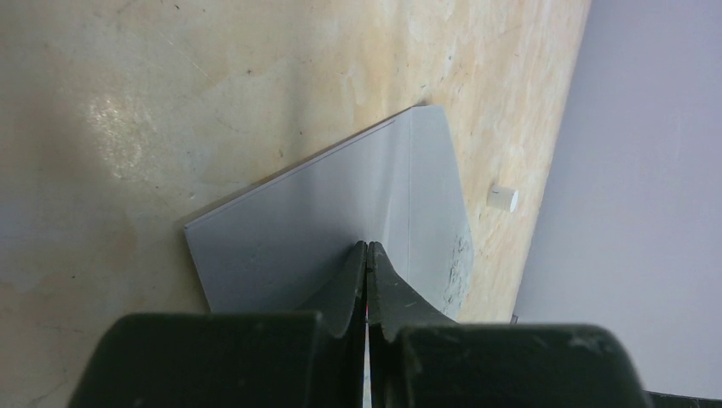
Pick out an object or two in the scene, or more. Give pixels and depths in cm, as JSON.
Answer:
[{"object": "small white cap", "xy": [503, 198], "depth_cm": 30.8}]

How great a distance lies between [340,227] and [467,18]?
13.2 cm

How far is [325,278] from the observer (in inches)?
5.38

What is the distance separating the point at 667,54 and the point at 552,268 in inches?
15.36

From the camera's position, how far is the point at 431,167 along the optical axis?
19.2 cm

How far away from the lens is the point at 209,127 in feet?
0.277

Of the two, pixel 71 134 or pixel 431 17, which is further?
pixel 431 17

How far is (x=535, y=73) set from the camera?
13.79 inches

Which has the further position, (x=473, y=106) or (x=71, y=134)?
(x=473, y=106)

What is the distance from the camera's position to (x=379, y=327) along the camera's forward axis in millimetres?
71

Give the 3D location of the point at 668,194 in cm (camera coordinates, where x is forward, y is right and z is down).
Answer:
(57.8, 48.0, -1.6)

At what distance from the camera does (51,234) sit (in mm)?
64

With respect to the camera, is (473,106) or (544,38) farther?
(544,38)

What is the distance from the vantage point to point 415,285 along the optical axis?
8.40 inches

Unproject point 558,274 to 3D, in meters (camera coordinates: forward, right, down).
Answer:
(0.687, 0.361, 0.132)

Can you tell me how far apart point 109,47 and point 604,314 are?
79.3cm

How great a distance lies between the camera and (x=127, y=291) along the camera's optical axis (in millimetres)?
78

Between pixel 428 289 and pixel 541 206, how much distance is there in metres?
0.534
